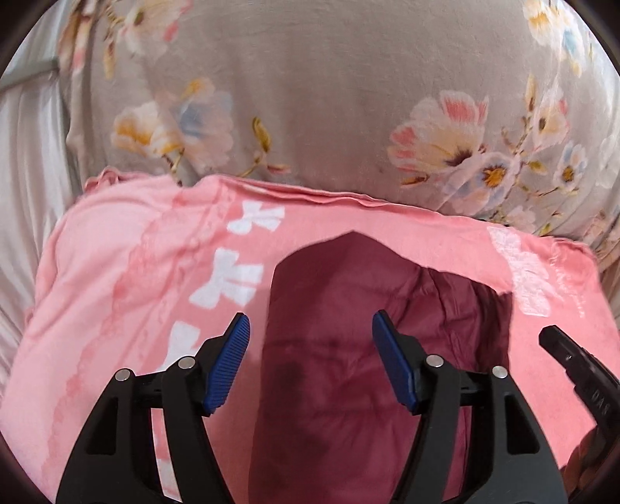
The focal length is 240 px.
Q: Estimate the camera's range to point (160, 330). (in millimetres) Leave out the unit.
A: 255
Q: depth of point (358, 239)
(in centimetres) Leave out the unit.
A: 25.2
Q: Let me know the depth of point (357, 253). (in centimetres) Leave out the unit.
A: 24.0
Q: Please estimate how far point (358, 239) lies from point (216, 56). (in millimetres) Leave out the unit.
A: 355
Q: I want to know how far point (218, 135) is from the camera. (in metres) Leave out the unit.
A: 0.378
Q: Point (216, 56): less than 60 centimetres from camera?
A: Yes.
